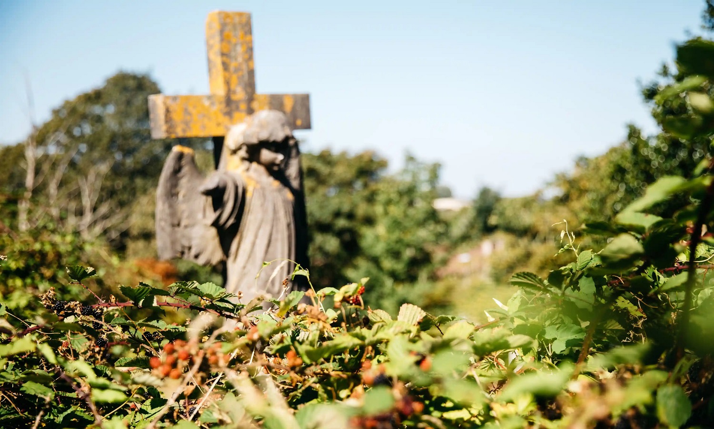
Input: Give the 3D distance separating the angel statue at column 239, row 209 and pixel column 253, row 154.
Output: 0.30 m.
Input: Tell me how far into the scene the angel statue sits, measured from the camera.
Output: 4.02 m.
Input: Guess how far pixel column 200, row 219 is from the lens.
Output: 4.03 m.
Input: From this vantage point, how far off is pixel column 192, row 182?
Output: 3.99 m.
